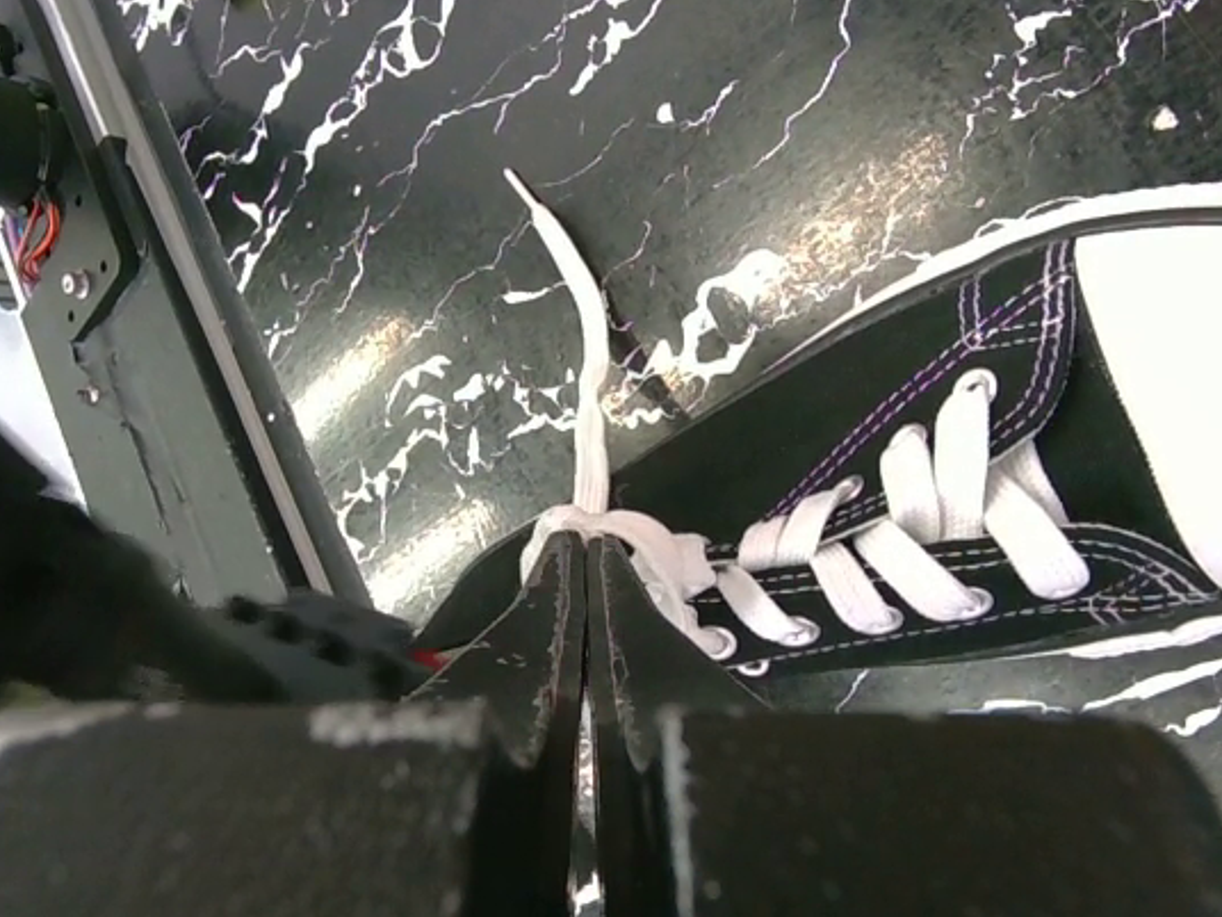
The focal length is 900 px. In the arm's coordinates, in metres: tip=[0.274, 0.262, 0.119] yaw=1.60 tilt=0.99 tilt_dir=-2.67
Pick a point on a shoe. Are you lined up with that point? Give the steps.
Shoe: at (1040, 450)
Where the gripper would land if lowered vertically: (754, 518)
Gap right in the picture ~ 0.061 m
Gap up in the picture ~ 0.016 m
Picture right, in the arm's axes = (cos(yaw), sin(yaw)) = (cos(1.60), sin(1.60)) = (-0.029, 1.000)
Picture up, in the arm's axes = (-sin(yaw), cos(yaw)) = (-1.000, -0.029)
Move = gap right * picture right + gap up * picture up = 0.061 * (-0.029, 1.000) + 0.016 * (-1.000, -0.029) = (-0.018, 0.061) m
New position = tip + move = (0.274, 0.262) + (-0.018, 0.061) = (0.256, 0.323) m
Length of the move = sqrt((-0.018)**2 + 0.061**2) = 0.064 m
Lined up (within 0.02 m)? 0.064 >= 0.02, so no
